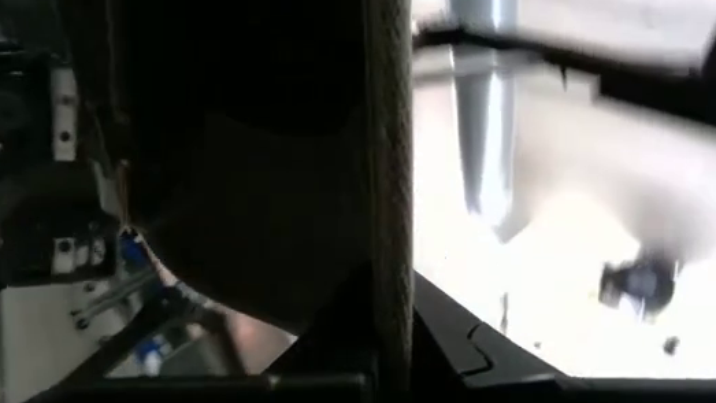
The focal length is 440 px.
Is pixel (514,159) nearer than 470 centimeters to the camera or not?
Yes.
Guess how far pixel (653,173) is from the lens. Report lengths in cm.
211 centimeters.
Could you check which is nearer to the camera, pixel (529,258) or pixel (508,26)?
Pixel (508,26).
